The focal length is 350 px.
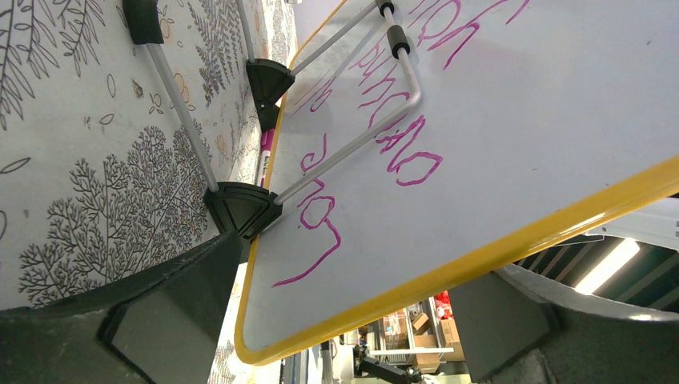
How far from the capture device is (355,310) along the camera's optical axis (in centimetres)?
12.3

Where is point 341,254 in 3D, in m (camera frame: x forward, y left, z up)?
(0.144, 0.000, -0.024)

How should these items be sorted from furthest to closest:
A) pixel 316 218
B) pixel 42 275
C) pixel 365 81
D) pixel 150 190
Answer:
pixel 365 81, pixel 316 218, pixel 150 190, pixel 42 275

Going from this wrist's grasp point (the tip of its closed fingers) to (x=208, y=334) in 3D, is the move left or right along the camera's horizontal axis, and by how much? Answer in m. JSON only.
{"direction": "left", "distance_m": 0.043}

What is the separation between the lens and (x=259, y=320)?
0.507 ft

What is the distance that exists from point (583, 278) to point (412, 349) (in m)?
1.66

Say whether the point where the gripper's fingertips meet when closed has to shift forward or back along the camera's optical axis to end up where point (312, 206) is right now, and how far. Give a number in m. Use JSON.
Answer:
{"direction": "forward", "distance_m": 0.033}

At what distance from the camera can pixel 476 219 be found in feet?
0.35

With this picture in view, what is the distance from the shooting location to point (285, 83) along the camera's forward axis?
1.018 feet

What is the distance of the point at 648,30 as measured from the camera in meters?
0.10

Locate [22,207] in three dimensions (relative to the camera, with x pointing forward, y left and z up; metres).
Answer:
(0.081, 0.076, -0.003)

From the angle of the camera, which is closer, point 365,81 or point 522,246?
point 522,246

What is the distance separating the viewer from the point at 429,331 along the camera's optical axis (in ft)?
11.72

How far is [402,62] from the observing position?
0.19 metres

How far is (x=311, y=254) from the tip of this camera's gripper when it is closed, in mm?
15

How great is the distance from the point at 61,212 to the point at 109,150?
2.8 centimetres

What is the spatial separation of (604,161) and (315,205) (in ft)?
0.41

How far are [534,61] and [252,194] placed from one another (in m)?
0.15

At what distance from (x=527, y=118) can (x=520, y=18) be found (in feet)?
0.20

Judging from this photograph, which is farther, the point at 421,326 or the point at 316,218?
the point at 421,326

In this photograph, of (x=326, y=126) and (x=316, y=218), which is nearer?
(x=316, y=218)

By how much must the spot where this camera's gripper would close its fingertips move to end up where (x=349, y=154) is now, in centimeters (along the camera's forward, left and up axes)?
(3.1, -0.7, 4.0)

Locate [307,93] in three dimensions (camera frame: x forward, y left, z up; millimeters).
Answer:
(288, 29, 86)

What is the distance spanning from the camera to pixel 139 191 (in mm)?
128

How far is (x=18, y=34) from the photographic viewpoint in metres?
0.08

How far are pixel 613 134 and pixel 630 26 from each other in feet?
0.14

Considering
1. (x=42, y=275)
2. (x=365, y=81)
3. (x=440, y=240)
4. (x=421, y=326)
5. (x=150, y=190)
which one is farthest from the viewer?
(x=421, y=326)
